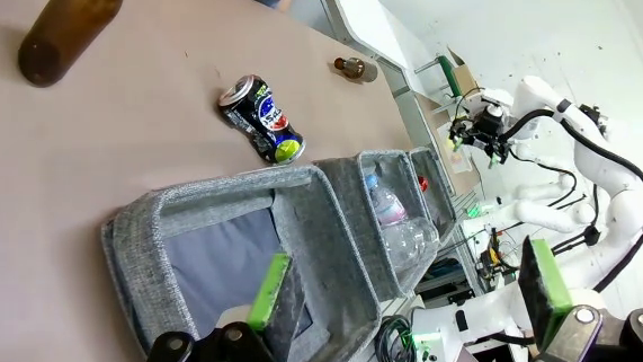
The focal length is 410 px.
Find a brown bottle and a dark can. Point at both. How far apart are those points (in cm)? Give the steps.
Brown bottle: pixel (86, 3), depth ≈ 24.0 cm
Dark can: pixel (248, 108), depth ≈ 51.4 cm
Offset in the image plane ≈ 8.3 cm
Depth offset = 51.4 - 24.0 = 27.4 cm
Distance = sqrt(offset in the image plane^2 + depth offset^2) = sqrt(8.3^2 + 27.4^2) = 28.6 cm
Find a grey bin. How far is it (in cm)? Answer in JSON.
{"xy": [346, 174], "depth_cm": 56.6}
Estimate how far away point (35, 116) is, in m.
0.281
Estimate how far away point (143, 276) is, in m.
0.263
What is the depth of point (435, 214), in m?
1.111
